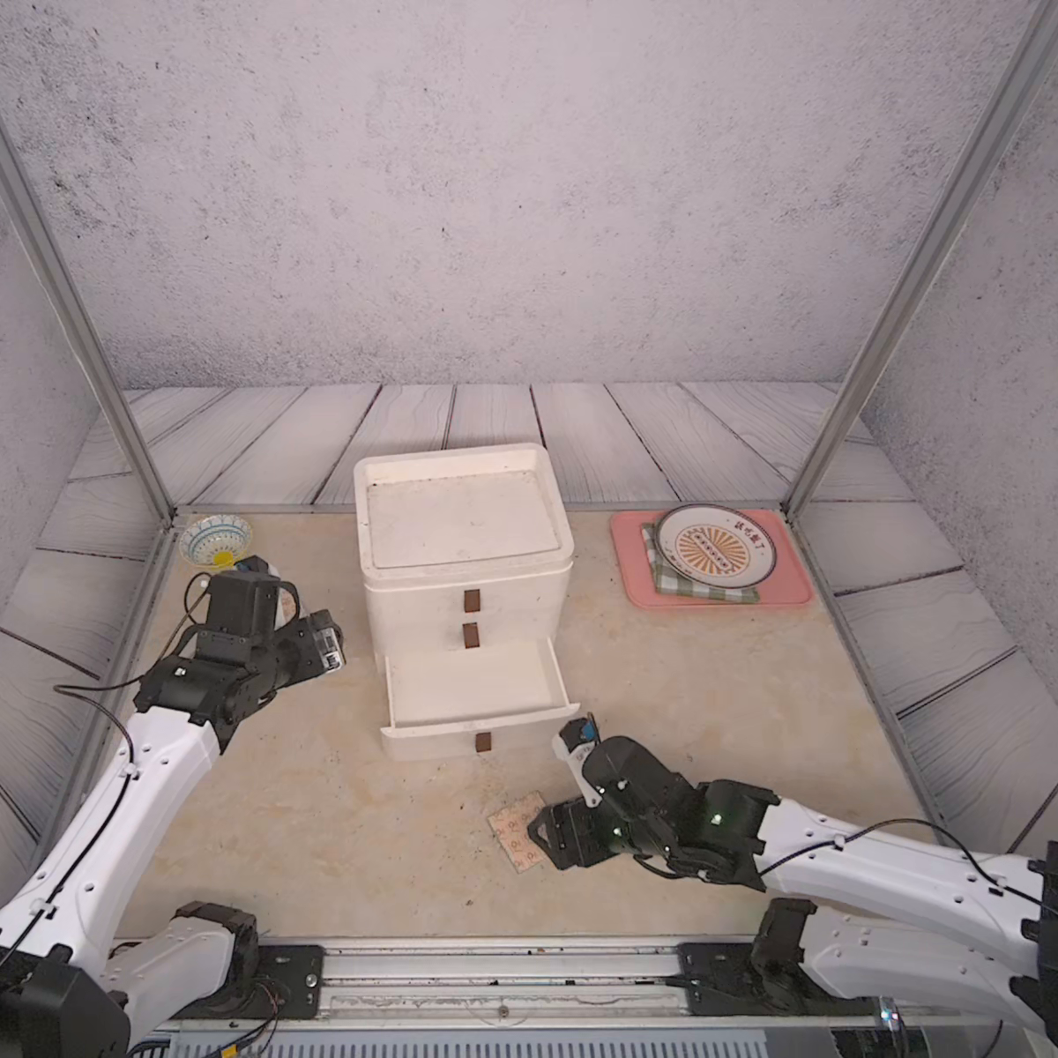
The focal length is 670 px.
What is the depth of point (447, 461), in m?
0.947
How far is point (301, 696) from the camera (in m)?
0.993
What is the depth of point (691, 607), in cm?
108.8
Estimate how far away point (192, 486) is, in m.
1.247
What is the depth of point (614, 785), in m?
0.624
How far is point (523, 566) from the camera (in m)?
0.834
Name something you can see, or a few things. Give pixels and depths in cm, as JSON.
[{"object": "pink plastic tray", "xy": [633, 571], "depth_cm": 113.2}, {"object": "white patterned plate", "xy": [711, 545], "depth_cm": 116.0}, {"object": "green checkered cloth", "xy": [666, 578], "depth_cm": 110.5}]
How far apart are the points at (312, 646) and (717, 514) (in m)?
0.802
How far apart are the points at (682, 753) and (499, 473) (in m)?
0.468
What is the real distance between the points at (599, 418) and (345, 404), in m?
0.430
